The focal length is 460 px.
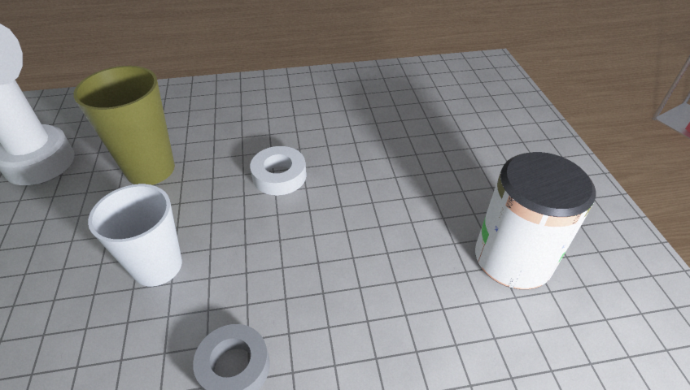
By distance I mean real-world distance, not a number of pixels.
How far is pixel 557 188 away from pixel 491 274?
106 millimetres

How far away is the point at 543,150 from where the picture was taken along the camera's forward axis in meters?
0.562

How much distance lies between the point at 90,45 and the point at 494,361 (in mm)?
2369

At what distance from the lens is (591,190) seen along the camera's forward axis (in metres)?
0.361

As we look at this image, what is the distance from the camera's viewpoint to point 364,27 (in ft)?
7.504

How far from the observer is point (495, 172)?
0.535 m

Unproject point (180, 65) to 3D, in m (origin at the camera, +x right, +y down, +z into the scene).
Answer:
(-0.730, -0.575, 2.033)

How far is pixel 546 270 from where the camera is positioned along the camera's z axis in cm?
40.2

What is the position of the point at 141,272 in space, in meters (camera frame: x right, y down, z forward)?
(-0.179, 0.069, 0.405)

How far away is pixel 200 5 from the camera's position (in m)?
2.458

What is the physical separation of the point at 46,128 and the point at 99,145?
57 mm

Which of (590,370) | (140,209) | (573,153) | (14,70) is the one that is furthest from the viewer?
(573,153)

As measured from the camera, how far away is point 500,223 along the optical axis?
0.385m

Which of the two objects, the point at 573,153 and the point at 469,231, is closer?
the point at 469,231

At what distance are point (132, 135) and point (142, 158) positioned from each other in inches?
1.36

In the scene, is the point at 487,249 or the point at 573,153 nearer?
the point at 487,249

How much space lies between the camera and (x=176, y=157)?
55.3 centimetres
